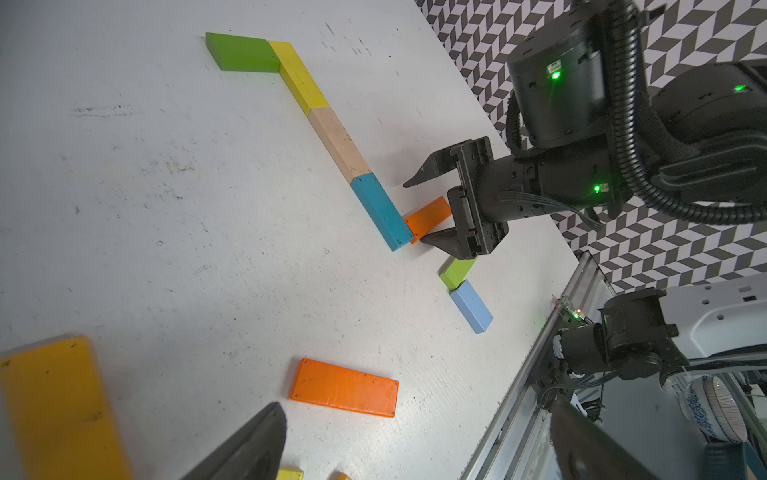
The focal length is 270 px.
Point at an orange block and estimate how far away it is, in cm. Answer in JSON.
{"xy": [328, 385], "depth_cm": 21.6}
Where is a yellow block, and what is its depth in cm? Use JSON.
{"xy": [302, 85], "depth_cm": 31.6}
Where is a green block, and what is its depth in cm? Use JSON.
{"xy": [241, 54], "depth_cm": 28.2}
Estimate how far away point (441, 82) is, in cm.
55.0
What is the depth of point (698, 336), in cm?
26.5
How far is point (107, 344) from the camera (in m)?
0.165
